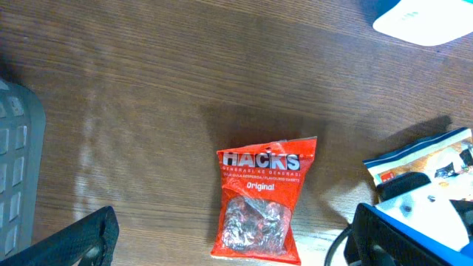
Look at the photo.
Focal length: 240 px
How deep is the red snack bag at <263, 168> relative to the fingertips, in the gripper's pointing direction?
156 millimeters.
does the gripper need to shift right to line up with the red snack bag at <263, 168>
Yes.
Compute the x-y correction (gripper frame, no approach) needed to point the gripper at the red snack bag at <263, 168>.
30 millimeters to the right, 83 millimeters down.
